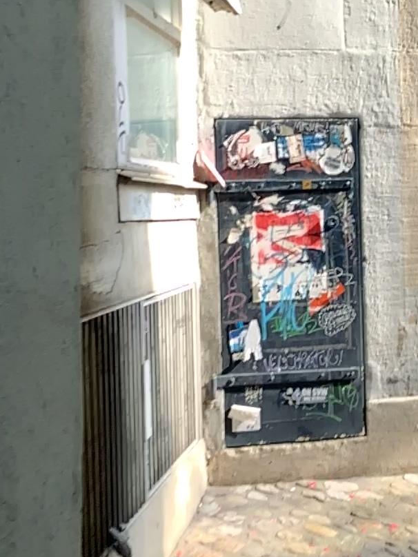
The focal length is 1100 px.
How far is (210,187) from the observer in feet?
13.7

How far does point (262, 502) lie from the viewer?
13.0 ft

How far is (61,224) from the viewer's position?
252 cm

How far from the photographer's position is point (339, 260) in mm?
4284

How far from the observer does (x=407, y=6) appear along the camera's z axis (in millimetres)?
4277

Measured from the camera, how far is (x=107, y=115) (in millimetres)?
2930

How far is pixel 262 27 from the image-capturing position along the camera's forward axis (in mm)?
4159

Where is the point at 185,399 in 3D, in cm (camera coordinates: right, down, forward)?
(-8, 42, 388)

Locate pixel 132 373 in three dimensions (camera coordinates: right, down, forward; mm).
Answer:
(-219, 277, 3266)

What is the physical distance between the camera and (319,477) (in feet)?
13.8

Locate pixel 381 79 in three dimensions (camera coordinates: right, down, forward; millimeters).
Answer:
(675, -783, 4274)

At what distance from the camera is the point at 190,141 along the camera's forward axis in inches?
159

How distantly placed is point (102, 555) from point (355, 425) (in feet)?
5.98
